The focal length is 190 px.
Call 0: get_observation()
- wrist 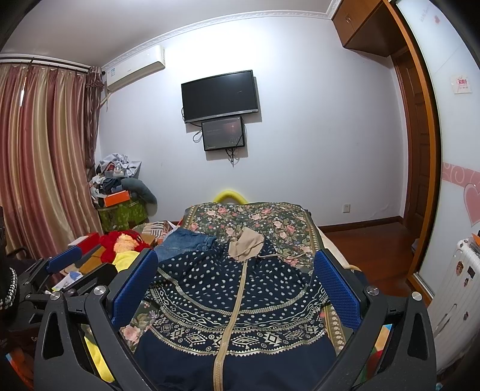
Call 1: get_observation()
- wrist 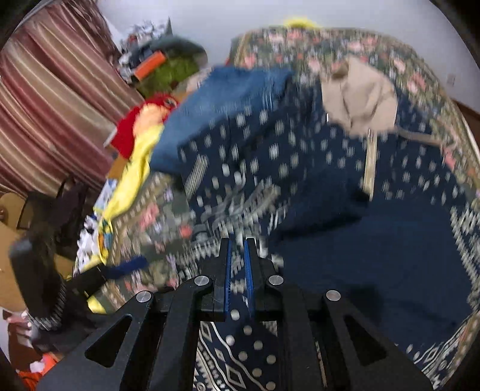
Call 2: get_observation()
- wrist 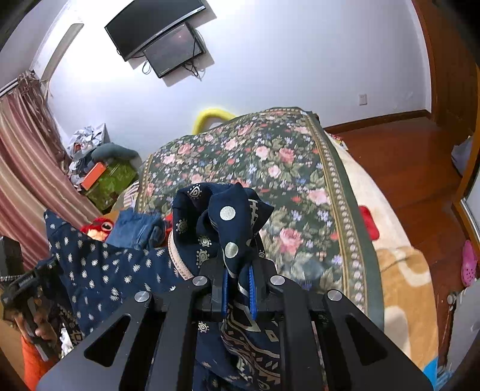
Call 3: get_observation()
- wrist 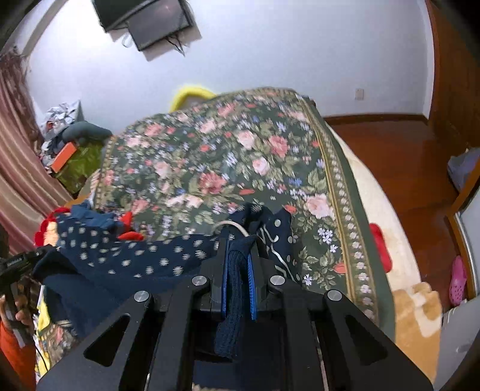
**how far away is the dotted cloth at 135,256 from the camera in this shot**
22 centimetres

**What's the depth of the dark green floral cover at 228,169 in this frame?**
37 centimetres

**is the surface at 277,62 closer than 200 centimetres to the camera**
Yes

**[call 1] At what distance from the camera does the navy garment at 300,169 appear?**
19 centimetres

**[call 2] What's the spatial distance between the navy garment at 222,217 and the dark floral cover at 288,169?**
41 centimetres

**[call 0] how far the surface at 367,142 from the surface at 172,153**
205 centimetres

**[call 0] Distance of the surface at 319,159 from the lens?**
163 centimetres

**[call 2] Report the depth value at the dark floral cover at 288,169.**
47 centimetres

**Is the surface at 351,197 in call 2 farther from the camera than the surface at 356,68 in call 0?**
No

